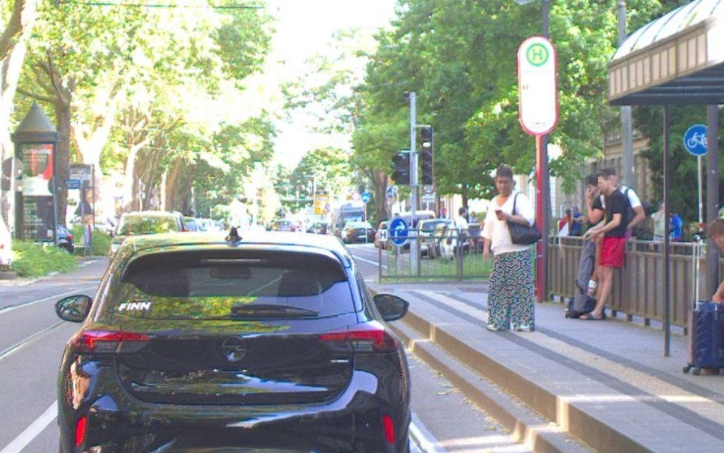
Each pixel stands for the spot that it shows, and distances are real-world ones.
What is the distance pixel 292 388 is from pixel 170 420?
57 centimetres

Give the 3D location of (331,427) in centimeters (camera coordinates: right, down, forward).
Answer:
(-14, 89, 1246)

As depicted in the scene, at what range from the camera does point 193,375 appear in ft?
41.6

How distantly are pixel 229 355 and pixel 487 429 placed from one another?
7237 mm

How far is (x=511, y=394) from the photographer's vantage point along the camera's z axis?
70.1 feet

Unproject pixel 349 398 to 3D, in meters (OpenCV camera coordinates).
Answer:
(-0.06, 0.77, 12.56)

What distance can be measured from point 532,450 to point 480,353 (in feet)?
30.3

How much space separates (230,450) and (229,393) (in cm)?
28

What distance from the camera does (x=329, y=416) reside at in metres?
12.5

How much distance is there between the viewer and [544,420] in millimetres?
18732

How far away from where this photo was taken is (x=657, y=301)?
32545 millimetres

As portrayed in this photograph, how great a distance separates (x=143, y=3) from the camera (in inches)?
2793

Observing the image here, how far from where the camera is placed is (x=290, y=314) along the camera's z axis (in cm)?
1262

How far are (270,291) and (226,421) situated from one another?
2.44 ft

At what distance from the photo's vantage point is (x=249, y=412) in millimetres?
12520

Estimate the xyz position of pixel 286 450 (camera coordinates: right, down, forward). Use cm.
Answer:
(-34, 100, 1250)

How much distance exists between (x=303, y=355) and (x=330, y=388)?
0.62 feet

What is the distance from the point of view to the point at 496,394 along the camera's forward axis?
73.5 ft
